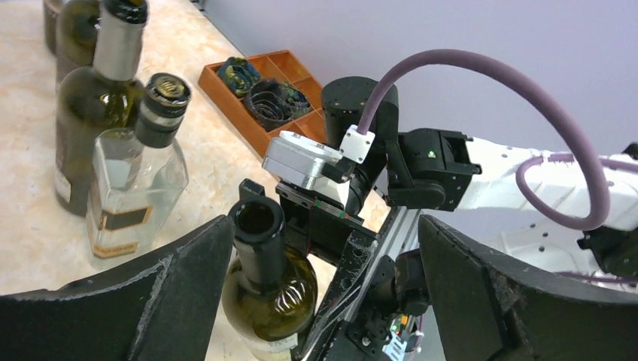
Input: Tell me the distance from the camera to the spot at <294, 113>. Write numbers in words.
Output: sixty-five centimetres
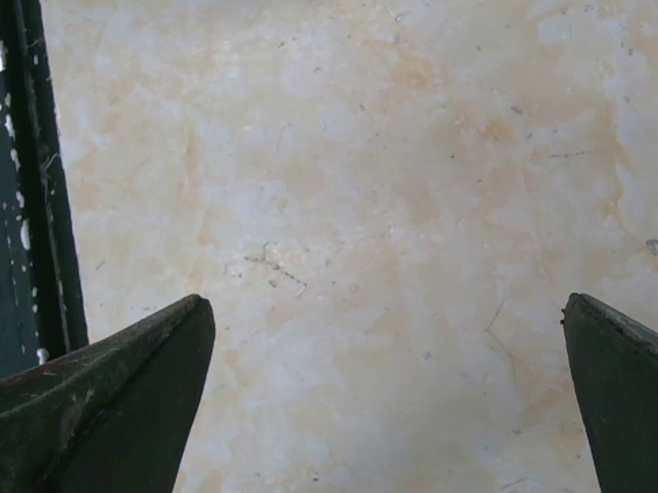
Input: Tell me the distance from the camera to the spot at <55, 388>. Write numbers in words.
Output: nine centimetres
